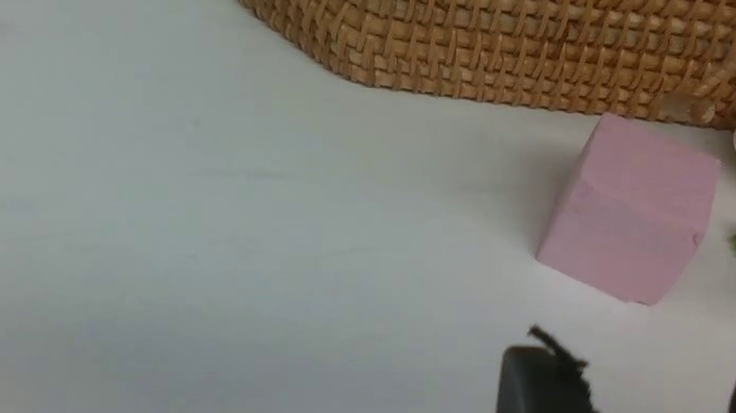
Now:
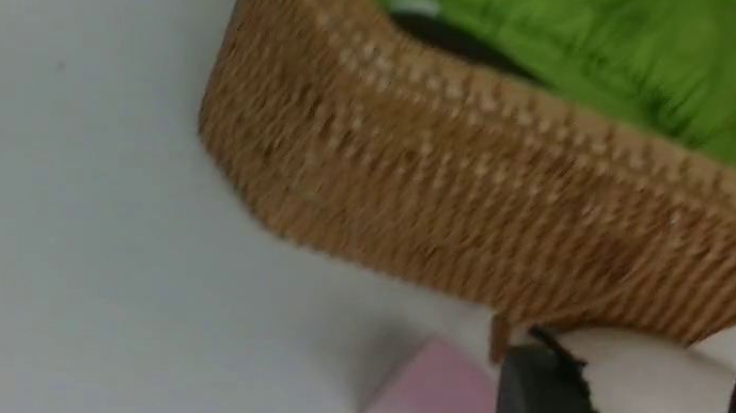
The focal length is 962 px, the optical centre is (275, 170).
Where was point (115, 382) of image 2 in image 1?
[216, 250]
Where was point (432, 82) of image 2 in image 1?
out of view
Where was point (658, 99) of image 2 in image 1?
out of view
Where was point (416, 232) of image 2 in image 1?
[539, 2]
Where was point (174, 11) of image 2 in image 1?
out of view
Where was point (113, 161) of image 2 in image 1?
[139, 40]
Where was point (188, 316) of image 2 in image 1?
[284, 172]
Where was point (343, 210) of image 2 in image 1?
out of view
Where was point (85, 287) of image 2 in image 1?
[144, 160]
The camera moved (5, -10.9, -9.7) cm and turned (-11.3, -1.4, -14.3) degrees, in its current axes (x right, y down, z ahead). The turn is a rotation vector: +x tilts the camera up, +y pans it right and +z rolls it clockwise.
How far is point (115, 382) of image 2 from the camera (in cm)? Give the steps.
In image 1: (216, 250)
Lens distortion: small
With the camera's turn undone = (216, 250) rotated by (11.3, 1.4, 14.3) degrees = (245, 47)
Parallax in y = 47 − 382 = -335 px
Pixels from centre = 47 − 170 = -123 px
Depth = (focal length × move down − pixels from centre × move ahead) ÷ parallax = (962 × (-10.9) − (-123) × (-9.7)) ÷ (-335) = (-10485.8 − 1193.1) ÷ (-335) = -11678.9 ÷ (-335) = 34.9 cm
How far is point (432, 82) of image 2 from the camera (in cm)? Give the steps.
In image 1: out of view, so can't triangulate
Estimated depth ≈ 30.9 cm
